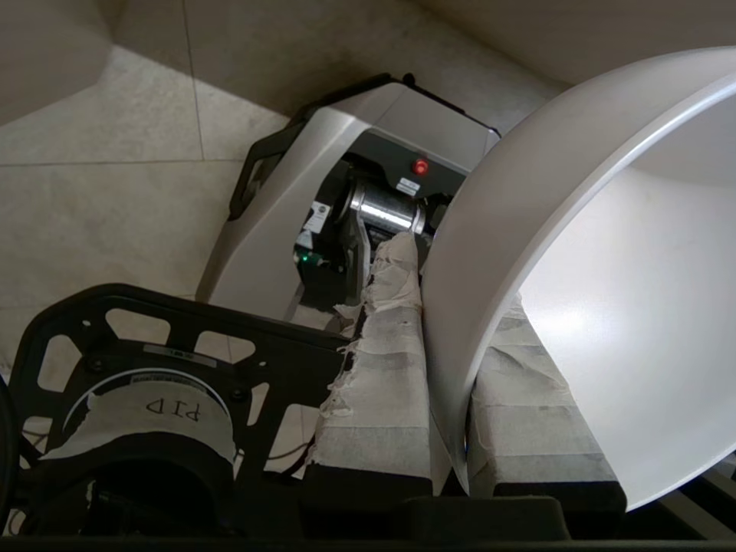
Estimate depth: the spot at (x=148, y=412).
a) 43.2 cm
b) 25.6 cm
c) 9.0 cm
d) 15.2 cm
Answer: b
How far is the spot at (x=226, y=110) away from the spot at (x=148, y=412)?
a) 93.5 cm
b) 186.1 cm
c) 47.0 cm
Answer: a
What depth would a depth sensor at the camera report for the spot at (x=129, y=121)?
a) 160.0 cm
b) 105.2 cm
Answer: b
